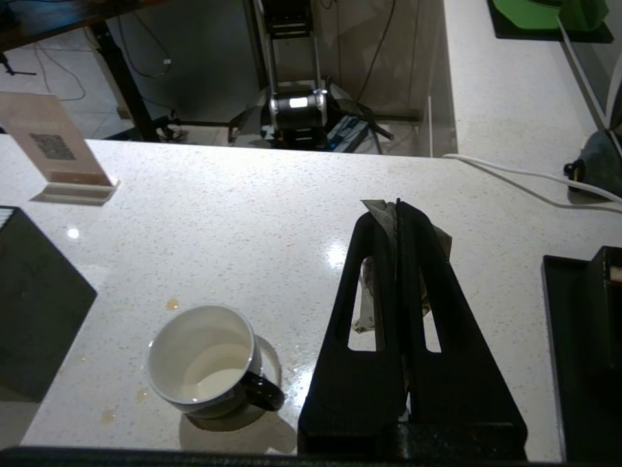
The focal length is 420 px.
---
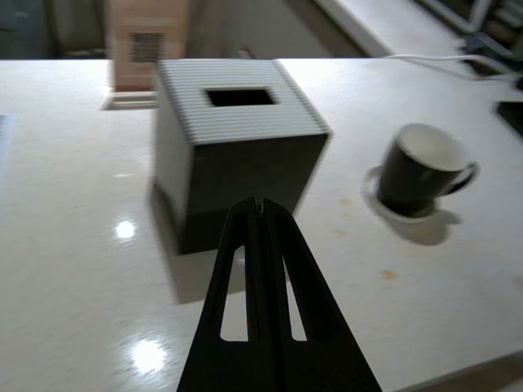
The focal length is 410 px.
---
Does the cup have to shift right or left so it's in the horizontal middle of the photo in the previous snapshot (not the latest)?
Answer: Right
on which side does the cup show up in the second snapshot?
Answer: Right
